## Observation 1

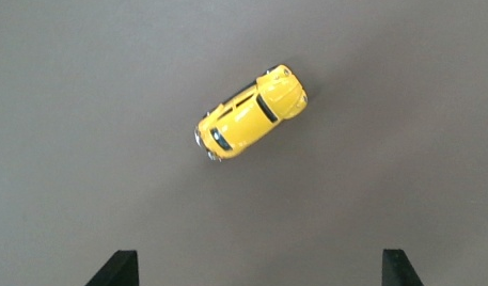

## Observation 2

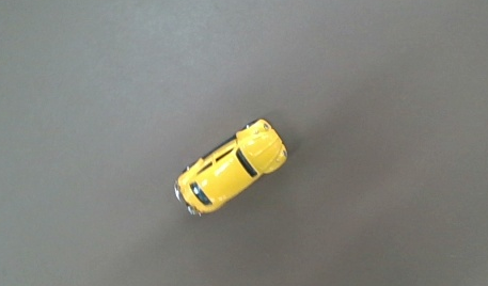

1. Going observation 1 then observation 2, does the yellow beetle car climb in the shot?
no
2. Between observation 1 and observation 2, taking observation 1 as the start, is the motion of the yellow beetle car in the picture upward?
no
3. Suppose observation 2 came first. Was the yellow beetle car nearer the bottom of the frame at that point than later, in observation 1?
yes
